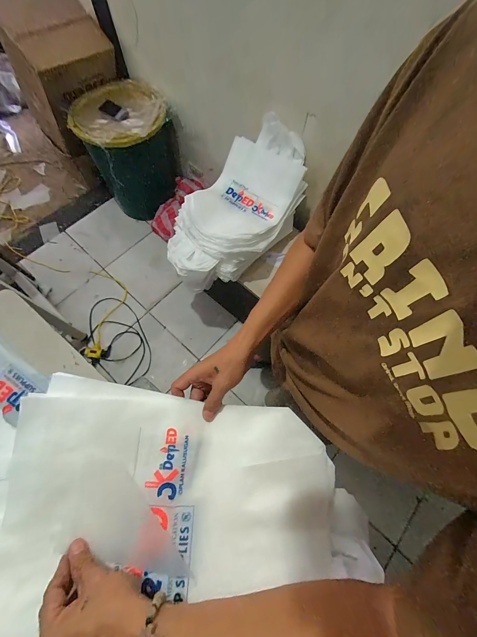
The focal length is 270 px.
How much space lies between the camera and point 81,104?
121.1cm

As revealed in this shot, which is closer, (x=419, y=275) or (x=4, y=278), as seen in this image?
(x=419, y=275)

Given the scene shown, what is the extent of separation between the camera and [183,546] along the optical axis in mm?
344

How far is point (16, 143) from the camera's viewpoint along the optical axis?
1995 mm

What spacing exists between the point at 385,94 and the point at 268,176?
2.616 ft

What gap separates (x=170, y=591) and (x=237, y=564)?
0.287ft

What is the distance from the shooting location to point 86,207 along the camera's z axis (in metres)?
1.874

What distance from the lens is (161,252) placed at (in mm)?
1591

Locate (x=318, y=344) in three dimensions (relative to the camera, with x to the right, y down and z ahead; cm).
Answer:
(11.0, 3.5, 36.4)

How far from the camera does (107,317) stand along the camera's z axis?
4.549ft

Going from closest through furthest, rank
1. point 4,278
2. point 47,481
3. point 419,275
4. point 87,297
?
point 419,275, point 47,481, point 4,278, point 87,297

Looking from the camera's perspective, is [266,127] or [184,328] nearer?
[266,127]

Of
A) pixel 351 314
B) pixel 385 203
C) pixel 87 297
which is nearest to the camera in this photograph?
pixel 385 203

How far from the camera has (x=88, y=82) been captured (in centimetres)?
141.9

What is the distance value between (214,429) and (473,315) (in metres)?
0.332

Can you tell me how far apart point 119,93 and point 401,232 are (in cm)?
145.5

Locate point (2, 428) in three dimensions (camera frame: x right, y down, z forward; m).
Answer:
(-0.326, 0.152, 0.367)

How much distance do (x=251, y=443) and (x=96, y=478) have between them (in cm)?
21.4

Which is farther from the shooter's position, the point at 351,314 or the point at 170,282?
the point at 170,282

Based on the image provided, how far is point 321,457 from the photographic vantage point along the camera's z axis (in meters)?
0.378

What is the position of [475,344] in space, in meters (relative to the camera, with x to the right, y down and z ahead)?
(0.165, 0.018, 0.185)

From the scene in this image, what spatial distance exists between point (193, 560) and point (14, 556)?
0.215 meters

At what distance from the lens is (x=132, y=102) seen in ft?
3.921
